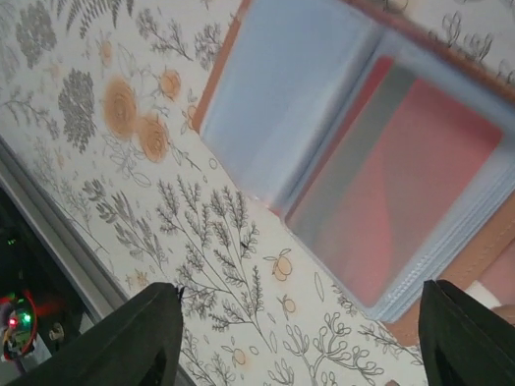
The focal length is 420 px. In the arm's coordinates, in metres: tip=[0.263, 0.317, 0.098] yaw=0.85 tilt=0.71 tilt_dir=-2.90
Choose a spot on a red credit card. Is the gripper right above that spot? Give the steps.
Red credit card: at (414, 174)
Spot straight below the gripper: (424, 235)
Gap right in the picture ≈ -0.004 m
Gap up in the picture ≈ 0.023 m
Picture right, in the arm's axes = (cos(yaw), sin(yaw)) = (cos(0.85), sin(0.85)) = (0.660, 0.751)
Picture up, in the arm's axes = (-sin(yaw), cos(yaw)) = (-0.751, 0.660)
Move = gap right * picture right + gap up * picture up = -0.004 * (0.660, 0.751) + 0.023 * (-0.751, 0.660) = (-0.020, 0.012) m
Goal = tip + move = (0.263, 0.317) + (-0.020, 0.012) = (0.243, 0.329) m
Length of the move = sqrt((-0.020)^2 + 0.012^2) = 0.023 m
Lined up (within 0.02 m)? 0.023 >= 0.02, so no
